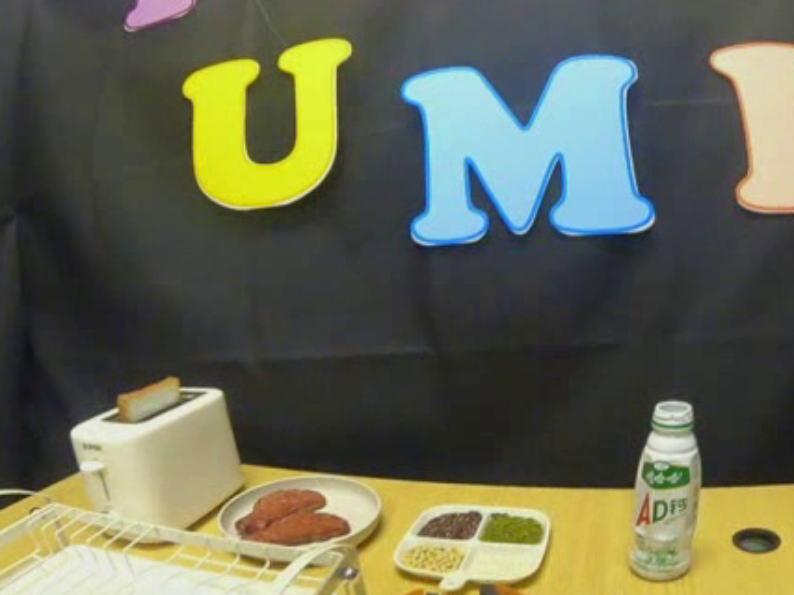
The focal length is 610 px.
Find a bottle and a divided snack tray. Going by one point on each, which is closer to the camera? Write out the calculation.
Bottle: pixel (668, 462), depth ~ 49.8 cm
Divided snack tray: pixel (495, 564), depth ~ 56.9 cm
Depths: 49.8 < 56.9
Closer to the camera: bottle
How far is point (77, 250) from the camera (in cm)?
88.7
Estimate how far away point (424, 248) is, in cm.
82.9
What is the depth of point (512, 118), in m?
0.766
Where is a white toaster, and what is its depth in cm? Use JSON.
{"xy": [157, 465], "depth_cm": 62.5}
